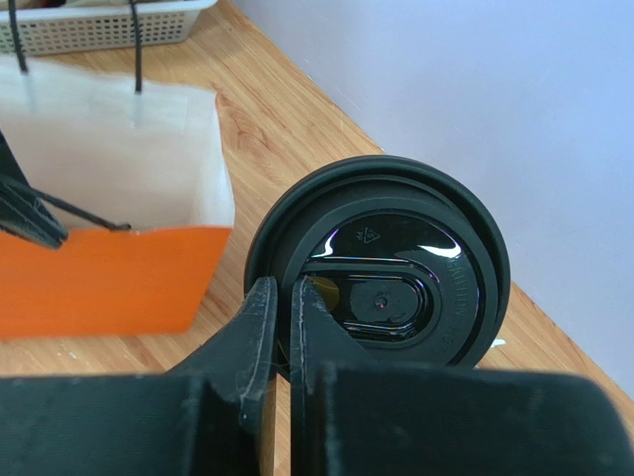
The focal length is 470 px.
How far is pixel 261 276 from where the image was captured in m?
0.139

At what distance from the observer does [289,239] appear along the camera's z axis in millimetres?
145

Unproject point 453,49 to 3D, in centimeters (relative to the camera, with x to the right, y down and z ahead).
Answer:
(15.1, -21.1, 53.1)

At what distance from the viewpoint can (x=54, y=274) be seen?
327 millimetres

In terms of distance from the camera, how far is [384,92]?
0.635 m

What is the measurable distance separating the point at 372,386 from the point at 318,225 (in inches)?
4.18

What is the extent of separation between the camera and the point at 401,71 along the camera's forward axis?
1.959 feet

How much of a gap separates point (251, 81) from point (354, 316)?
1.966 feet

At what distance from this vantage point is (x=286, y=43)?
27.66 inches

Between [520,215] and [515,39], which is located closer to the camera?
[515,39]

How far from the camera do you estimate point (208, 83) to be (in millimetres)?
658

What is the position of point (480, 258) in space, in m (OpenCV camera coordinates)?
(0.049, 0.006, 0.146)

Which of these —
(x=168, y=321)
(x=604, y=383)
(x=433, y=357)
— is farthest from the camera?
(x=604, y=383)

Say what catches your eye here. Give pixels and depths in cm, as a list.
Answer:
- takeout coffee (386, 301): 15.0 cm

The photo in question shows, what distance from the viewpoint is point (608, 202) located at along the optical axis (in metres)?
0.523

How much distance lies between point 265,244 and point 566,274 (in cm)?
57.7

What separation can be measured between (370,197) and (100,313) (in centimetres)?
36.0

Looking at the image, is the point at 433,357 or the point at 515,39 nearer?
the point at 433,357
